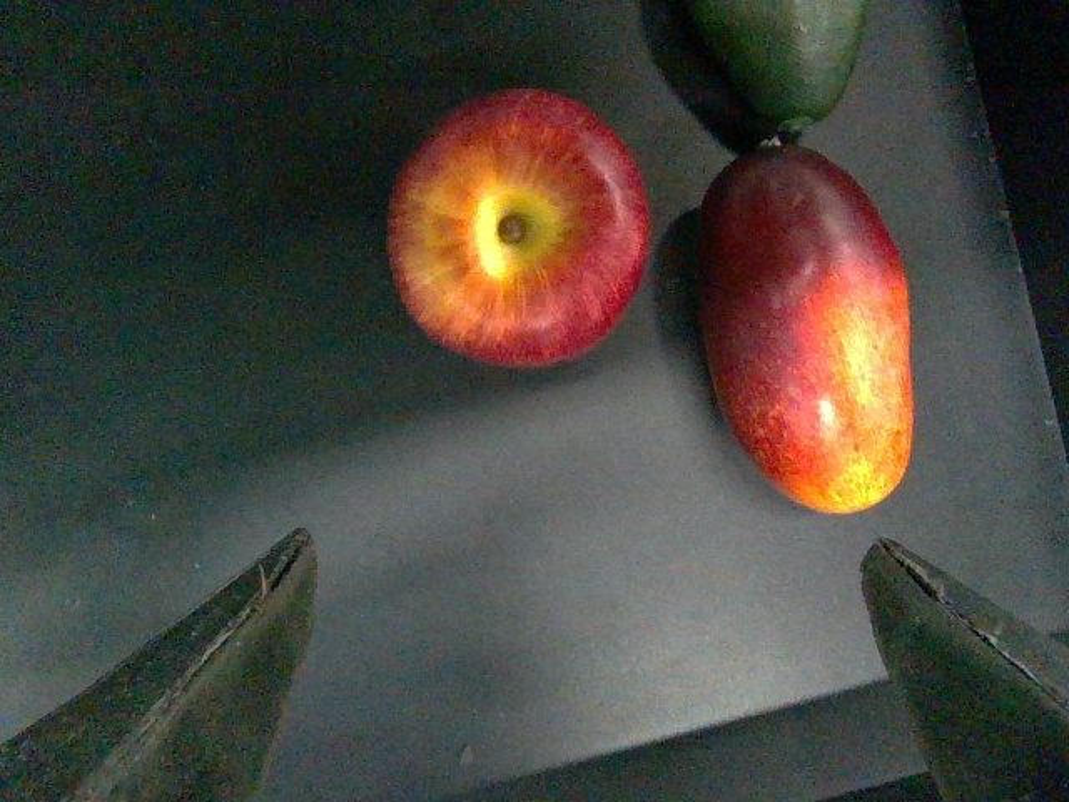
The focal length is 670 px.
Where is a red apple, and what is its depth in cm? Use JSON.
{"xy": [518, 204], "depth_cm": 17.5}
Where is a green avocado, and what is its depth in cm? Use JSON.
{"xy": [785, 50], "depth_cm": 20.2}
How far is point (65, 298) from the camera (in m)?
0.23
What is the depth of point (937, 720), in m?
0.08
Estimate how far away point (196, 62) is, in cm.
23.3
